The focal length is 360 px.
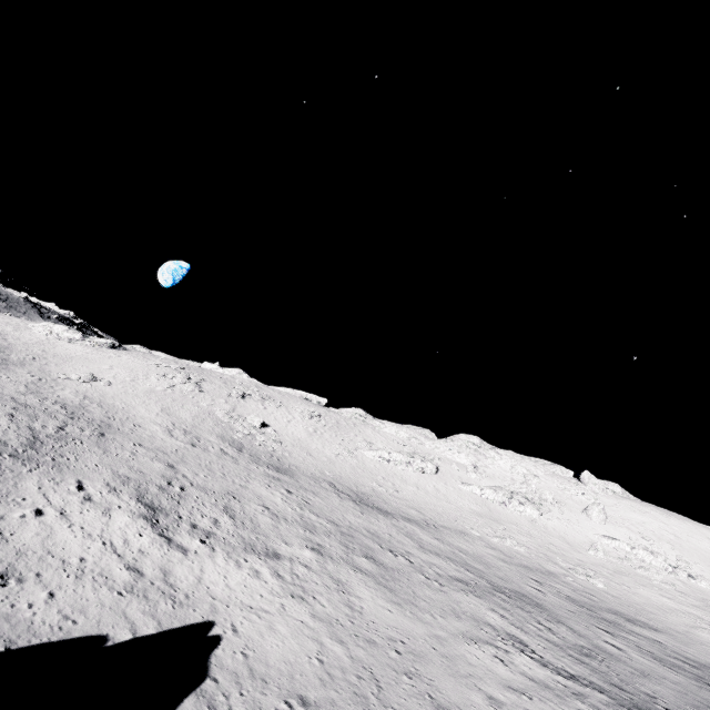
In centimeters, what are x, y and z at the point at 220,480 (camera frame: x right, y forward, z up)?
(-1095, 2883, -1022)

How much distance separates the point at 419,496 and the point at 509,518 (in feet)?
41.6

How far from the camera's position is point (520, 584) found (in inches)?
1163

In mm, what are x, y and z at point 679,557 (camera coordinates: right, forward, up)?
(41219, 45094, -25718)

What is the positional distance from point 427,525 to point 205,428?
93.4 ft

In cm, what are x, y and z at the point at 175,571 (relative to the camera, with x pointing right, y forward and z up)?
(-831, 1647, -1006)

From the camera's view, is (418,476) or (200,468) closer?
(200,468)

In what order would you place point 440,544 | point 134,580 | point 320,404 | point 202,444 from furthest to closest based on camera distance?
point 320,404 > point 202,444 > point 440,544 > point 134,580

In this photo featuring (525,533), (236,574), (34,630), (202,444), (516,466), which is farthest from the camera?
(516,466)

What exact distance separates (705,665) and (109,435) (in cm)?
4736

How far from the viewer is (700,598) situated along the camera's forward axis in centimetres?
3809

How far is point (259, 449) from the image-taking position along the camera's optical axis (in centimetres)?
4391

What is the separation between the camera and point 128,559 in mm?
16109

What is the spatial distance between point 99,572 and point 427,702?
539 inches

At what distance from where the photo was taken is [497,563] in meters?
33.9

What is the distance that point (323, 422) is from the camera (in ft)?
205

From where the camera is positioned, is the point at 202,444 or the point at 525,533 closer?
the point at 202,444

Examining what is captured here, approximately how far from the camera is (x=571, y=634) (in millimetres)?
21578

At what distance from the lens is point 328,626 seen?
51.5ft

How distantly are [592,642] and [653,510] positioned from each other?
50551 millimetres

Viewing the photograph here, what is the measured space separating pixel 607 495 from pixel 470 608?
2166 inches

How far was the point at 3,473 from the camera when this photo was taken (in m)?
18.6
